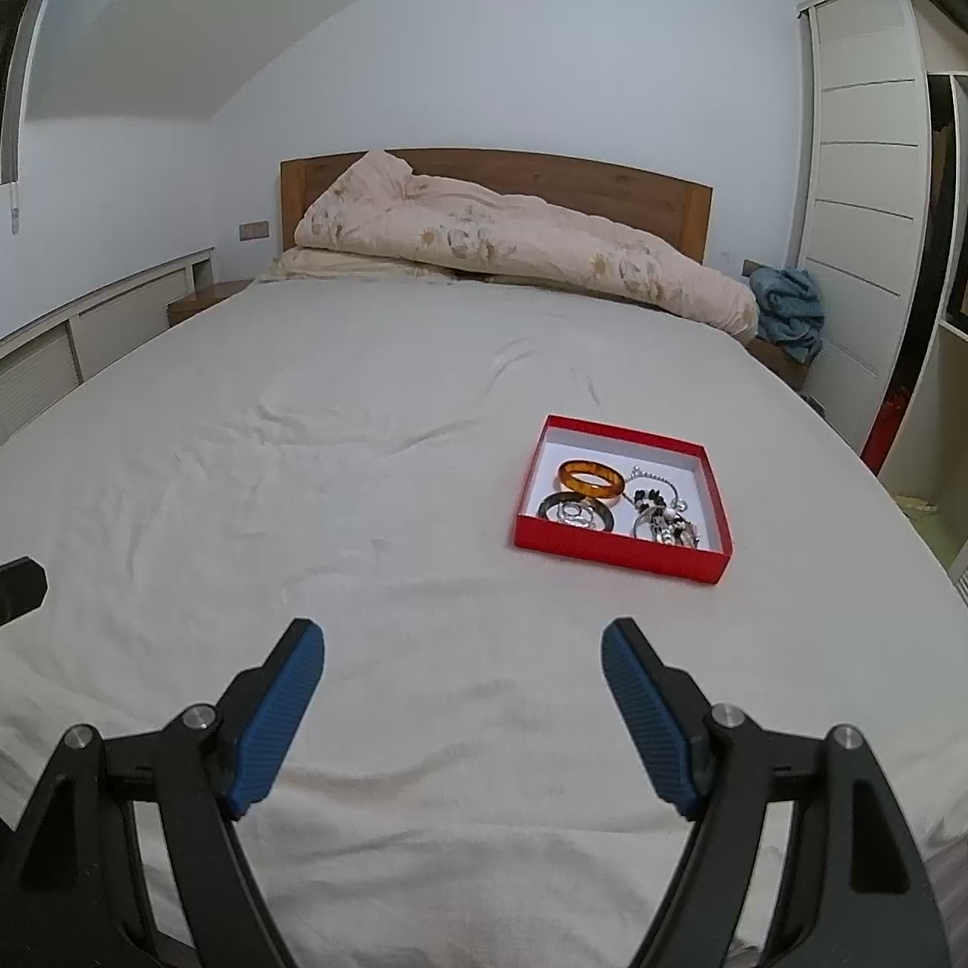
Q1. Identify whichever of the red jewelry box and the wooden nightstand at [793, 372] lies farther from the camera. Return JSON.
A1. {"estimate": "wooden nightstand"}

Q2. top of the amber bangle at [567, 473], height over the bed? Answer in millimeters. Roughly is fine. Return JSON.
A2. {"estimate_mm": 21}

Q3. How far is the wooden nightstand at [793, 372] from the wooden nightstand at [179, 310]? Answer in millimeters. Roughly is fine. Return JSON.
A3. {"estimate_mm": 2628}

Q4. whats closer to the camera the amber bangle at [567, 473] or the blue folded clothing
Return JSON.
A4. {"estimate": "amber bangle"}

